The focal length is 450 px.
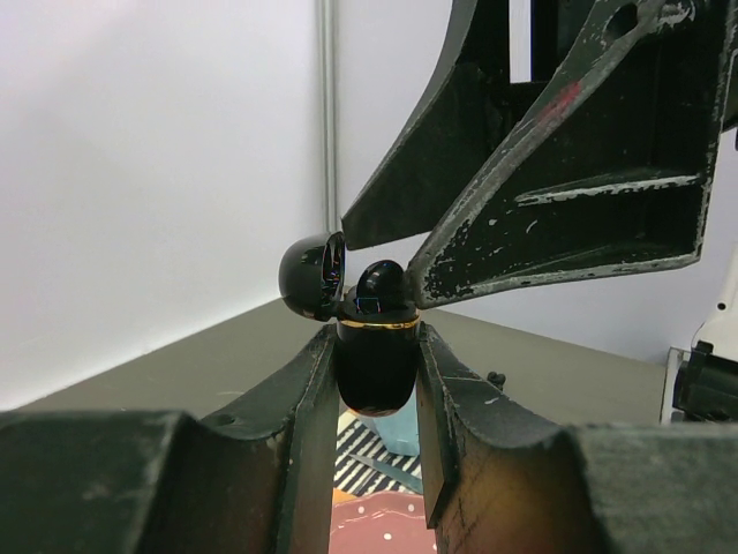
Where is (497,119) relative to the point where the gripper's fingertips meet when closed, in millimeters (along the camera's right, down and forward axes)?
(47, -81, 25)

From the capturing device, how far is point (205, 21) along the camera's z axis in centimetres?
73.8

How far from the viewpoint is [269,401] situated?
0.282ft

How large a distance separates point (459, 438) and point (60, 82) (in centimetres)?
73.3

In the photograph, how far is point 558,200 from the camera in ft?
0.380

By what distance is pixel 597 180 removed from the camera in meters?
0.117

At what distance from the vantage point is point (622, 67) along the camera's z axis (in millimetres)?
107

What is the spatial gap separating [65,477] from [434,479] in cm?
7.0

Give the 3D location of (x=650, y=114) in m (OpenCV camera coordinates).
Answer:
(0.072, -0.042, 0.116)

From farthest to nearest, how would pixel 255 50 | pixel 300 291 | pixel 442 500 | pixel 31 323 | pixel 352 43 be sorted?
pixel 352 43 → pixel 255 50 → pixel 31 323 → pixel 300 291 → pixel 442 500

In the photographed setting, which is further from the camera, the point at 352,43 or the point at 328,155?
the point at 328,155

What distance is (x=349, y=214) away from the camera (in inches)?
6.57

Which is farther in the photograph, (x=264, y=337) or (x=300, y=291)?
(x=264, y=337)

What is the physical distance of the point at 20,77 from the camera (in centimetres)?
55.5

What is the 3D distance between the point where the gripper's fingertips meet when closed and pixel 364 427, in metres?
0.429

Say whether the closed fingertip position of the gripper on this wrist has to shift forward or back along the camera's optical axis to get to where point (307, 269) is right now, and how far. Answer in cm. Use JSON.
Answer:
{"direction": "back", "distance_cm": 3.6}

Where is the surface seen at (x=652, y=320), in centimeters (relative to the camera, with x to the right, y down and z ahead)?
(47.3, 7.3, 76.2)

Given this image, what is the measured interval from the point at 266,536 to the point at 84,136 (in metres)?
0.726

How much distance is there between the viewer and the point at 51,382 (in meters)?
0.647

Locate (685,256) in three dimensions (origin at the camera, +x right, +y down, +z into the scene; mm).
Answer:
(85, -6, 122)

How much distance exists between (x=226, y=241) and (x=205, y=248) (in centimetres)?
4.8

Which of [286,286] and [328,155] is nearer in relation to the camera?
[286,286]

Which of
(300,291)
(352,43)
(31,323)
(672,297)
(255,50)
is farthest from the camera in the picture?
(352,43)

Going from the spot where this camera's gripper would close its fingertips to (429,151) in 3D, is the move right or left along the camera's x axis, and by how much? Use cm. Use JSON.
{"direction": "right", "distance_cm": 2.0}

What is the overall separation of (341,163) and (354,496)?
0.757 metres

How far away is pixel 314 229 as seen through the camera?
106.5 centimetres

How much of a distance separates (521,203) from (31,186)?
2.256 feet
